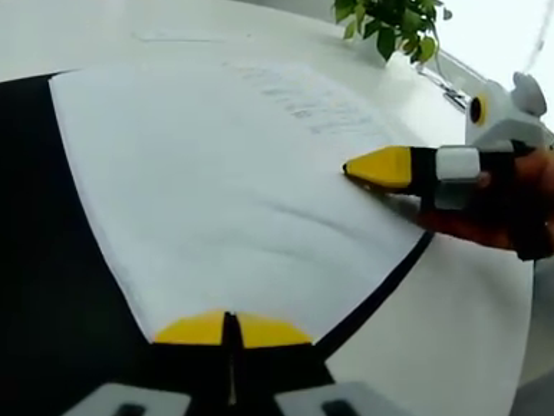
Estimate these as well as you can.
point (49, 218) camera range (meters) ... 0.123
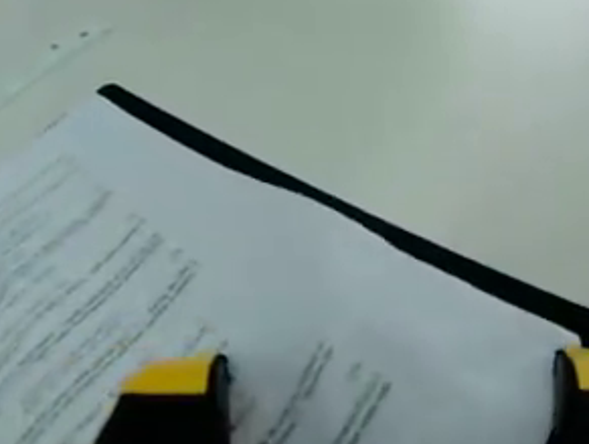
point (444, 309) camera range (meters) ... 0.127
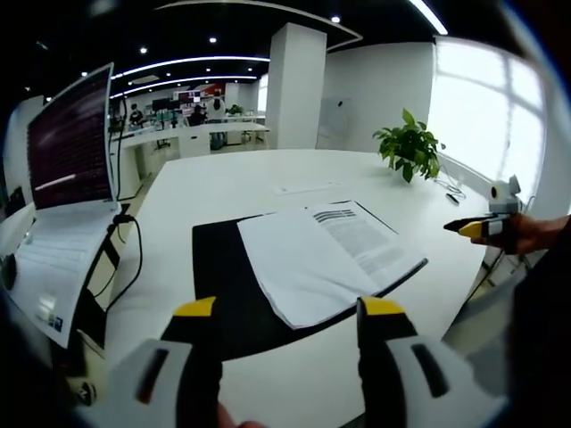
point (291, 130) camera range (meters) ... 2.780
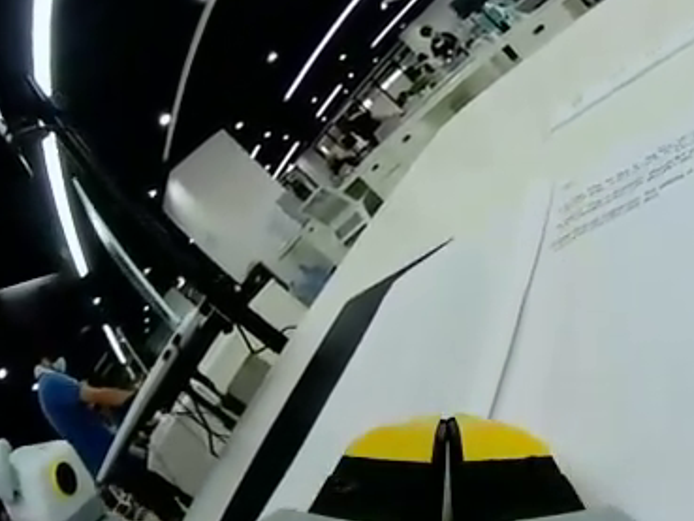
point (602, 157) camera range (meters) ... 0.174
